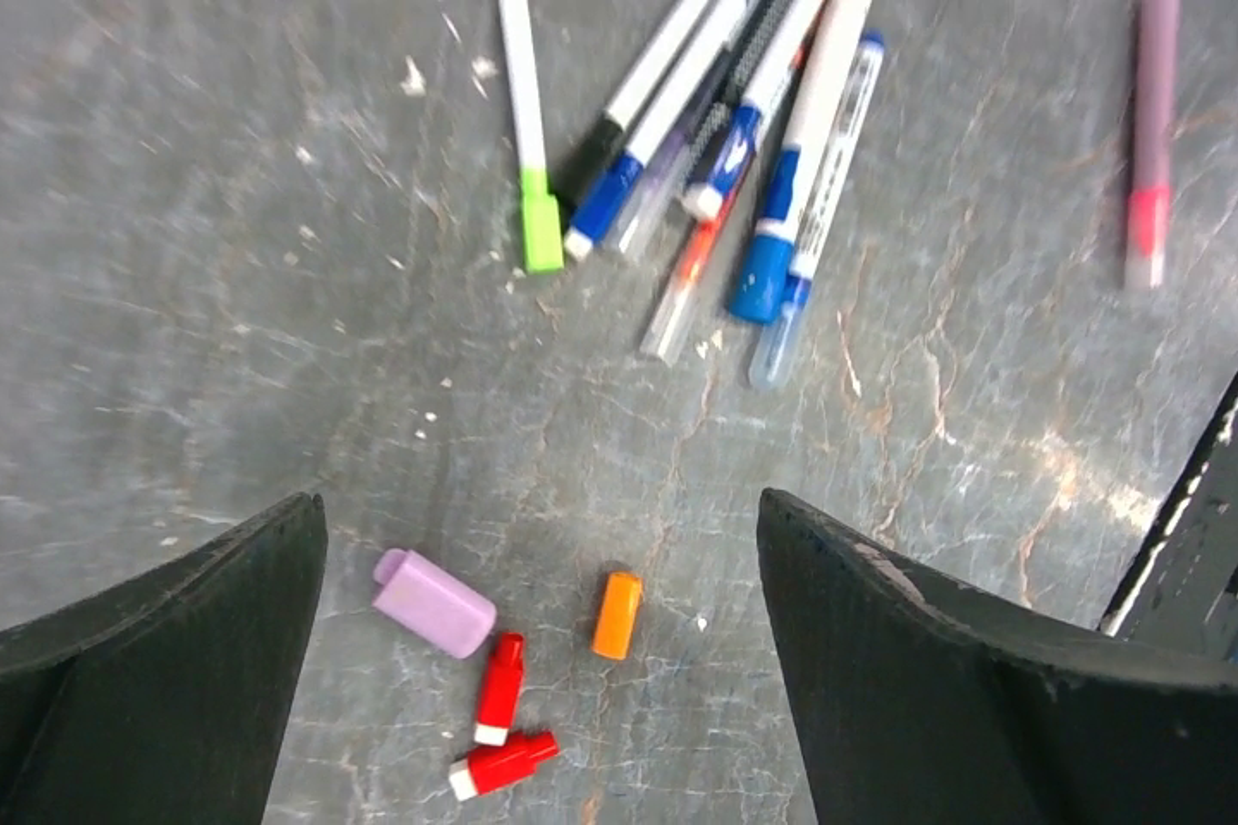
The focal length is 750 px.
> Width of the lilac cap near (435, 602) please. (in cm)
around 2.4 cm
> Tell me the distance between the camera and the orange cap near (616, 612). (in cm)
around 27.5 cm
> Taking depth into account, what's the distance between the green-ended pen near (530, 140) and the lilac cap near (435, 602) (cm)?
around 16.3 cm
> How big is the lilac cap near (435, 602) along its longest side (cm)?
around 4.8 cm
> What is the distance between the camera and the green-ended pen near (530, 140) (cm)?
around 25.6 cm
